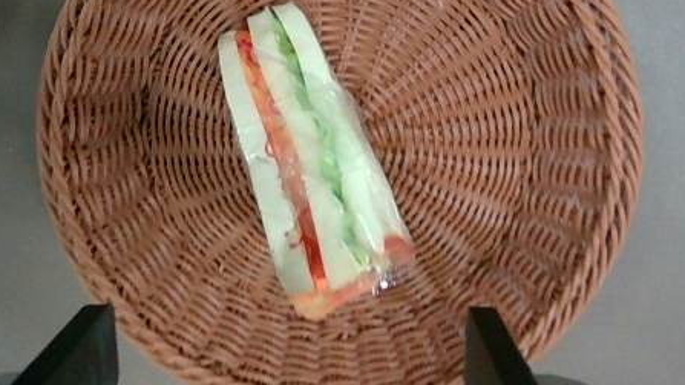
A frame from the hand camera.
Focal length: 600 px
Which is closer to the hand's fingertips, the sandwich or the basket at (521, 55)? the sandwich
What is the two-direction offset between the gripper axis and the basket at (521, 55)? right: 10.9 cm and up: 6.2 cm
